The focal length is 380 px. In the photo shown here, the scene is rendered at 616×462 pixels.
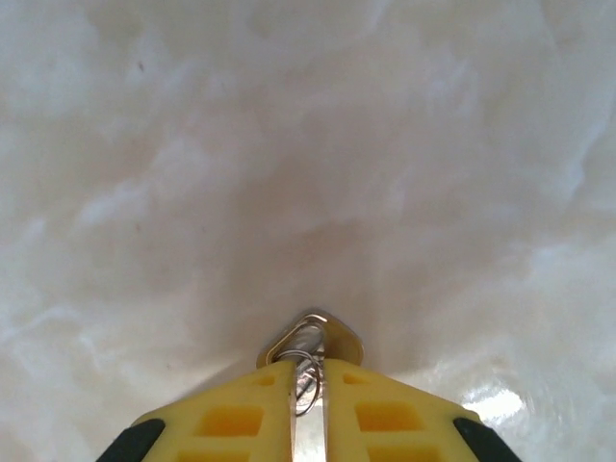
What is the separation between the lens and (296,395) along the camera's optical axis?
9.3 centimetres

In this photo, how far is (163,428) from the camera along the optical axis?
0.062m

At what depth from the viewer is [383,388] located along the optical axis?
0.074m

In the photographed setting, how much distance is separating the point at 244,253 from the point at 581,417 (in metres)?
0.095

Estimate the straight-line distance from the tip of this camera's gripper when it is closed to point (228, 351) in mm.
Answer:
22

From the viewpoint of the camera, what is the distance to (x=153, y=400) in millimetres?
100

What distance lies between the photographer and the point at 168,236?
0.298 ft

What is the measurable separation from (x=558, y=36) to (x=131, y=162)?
9.7 cm

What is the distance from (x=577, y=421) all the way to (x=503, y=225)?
0.183ft

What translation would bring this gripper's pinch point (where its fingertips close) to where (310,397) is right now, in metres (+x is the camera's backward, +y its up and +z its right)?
(-0.004, -0.007, 0.000)

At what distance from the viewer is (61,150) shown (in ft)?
0.288

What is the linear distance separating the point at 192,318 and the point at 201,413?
3.1cm

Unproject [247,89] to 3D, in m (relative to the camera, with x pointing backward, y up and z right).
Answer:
(-0.083, 0.032, -0.013)

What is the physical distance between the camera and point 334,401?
7.0 cm

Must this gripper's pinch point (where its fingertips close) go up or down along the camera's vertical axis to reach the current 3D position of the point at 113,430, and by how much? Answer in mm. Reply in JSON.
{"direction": "down", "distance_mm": 18}

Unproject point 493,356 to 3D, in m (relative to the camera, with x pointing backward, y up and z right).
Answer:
(-0.093, -0.030, 0.046)

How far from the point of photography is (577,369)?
0.305ft

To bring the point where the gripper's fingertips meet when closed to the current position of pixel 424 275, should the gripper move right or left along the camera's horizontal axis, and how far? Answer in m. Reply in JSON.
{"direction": "right", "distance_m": 0.027}

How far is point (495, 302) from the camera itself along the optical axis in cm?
9.1

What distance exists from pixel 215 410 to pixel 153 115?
0.064 m

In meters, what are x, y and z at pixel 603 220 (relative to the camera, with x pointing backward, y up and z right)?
(-0.086, 0.003, 0.067)
